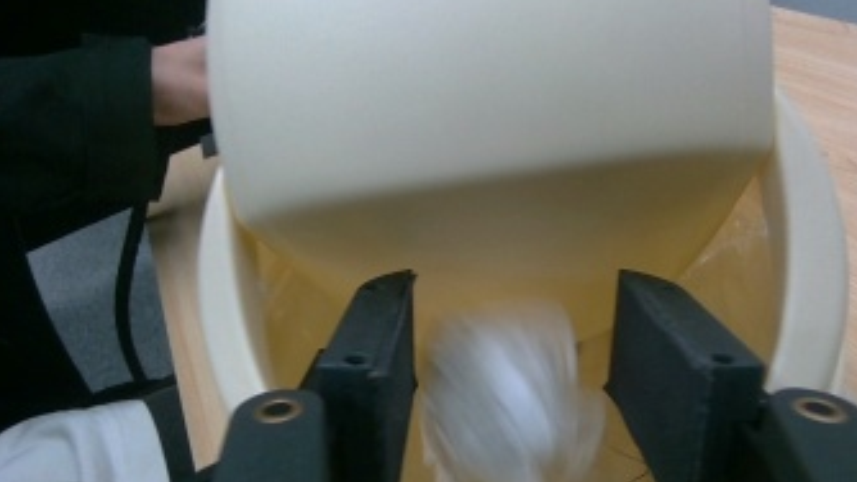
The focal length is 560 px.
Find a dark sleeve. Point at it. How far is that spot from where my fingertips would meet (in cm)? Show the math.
Where the fingertips would meet: pixel (512, 321), depth ~ 11.2 cm
Dark sleeve: pixel (39, 132), depth ~ 32.7 cm
Forward = object depth - fingertip depth = 32.7 - 11.2 = 21.5 cm
Right of the fingertips ~ -26.2 cm
Down from the fingertips ~ -9.6 cm
Distance = sqrt(forward**2 + right**2 + down**2) = sqrt(21.5**2 + (-26.2)**2 + (-9.6)**2) = 35.2 cm
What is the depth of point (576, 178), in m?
0.093
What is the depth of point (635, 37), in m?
0.087
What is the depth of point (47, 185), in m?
0.341
